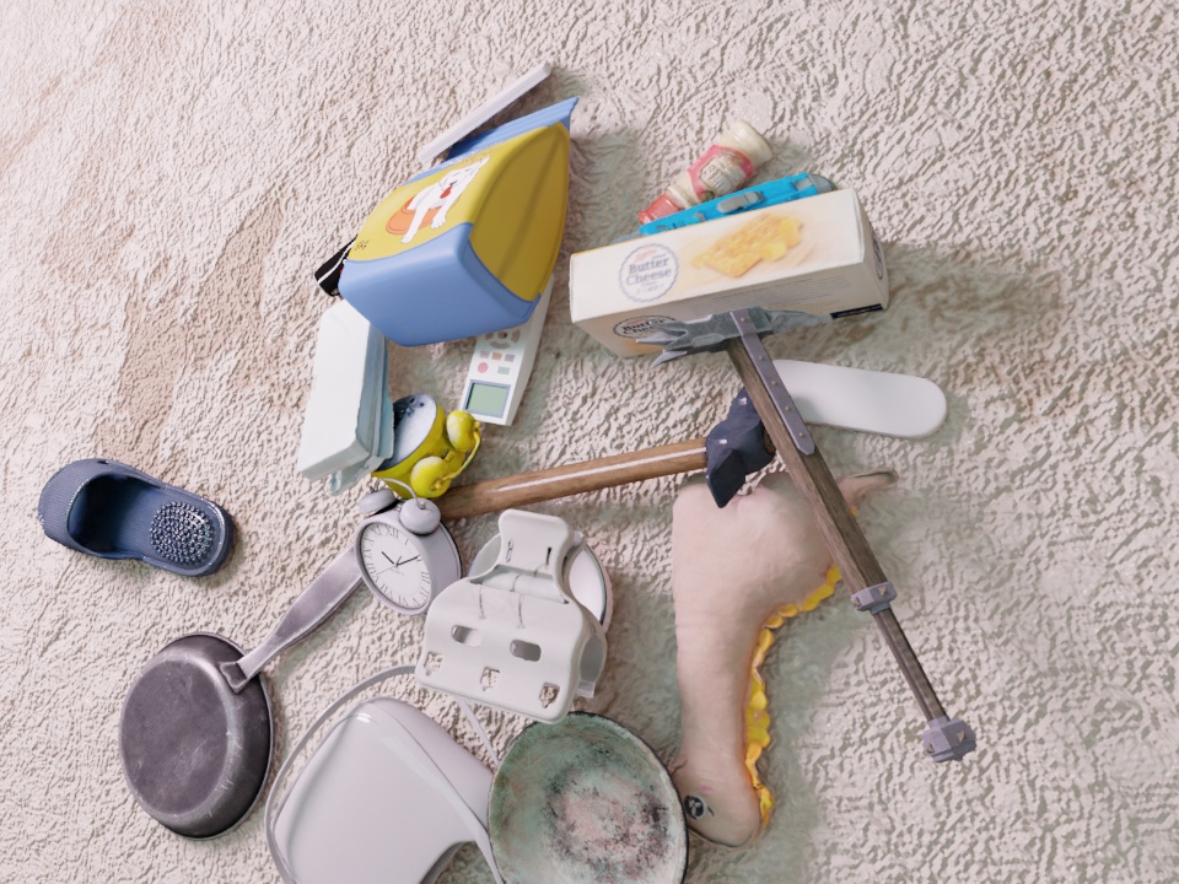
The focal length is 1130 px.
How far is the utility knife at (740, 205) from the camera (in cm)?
85.4
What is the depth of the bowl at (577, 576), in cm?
86.7
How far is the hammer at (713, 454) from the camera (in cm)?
86.4
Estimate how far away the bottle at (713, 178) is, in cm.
88.2
